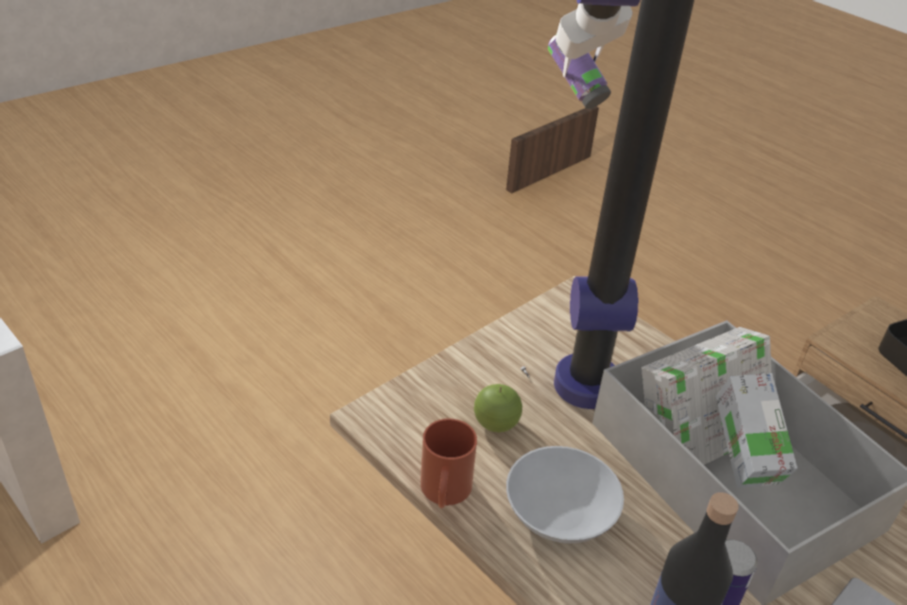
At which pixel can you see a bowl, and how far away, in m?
(564, 493), 1.349 m

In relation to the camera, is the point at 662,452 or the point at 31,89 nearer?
the point at 662,452

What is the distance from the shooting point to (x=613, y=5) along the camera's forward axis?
140.8cm

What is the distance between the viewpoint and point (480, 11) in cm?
509.0

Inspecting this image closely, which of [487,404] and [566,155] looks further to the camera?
[566,155]

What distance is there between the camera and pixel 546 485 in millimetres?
1356

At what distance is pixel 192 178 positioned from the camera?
357.8cm

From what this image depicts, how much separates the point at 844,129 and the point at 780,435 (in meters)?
3.43

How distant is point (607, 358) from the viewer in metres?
1.46

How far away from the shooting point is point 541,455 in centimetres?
135.7

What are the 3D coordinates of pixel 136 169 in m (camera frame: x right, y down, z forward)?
(-1.264, -0.529, 3.603)

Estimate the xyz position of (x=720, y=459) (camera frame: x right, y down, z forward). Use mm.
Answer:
(420, 247, 1421)

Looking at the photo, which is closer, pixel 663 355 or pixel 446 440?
pixel 446 440

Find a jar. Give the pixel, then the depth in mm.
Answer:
[582,77], 1656 mm

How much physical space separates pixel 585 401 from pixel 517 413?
0.14m

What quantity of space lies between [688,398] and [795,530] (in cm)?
24.8

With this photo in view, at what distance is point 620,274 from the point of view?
4.402 feet

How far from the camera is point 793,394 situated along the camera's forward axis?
1417 millimetres

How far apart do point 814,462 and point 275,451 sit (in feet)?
5.04
